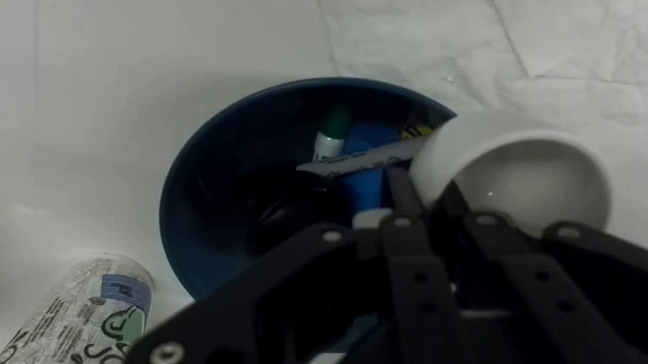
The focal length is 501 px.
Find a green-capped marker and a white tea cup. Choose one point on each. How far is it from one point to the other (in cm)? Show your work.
Green-capped marker: pixel (329, 137), depth ≈ 27.4 cm
White tea cup: pixel (526, 179), depth ≈ 19.3 cm
Difference across the image ≈ 7.7 cm
Depth difference = 27.4 - 19.3 = 8.1 cm
Total distance = sqrt(difference across the image^2 + depth difference^2) = sqrt(7.7^2 + 8.1^2) = 11.2 cm
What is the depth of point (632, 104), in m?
0.287
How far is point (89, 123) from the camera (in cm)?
29.1
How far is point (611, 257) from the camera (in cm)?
11.0
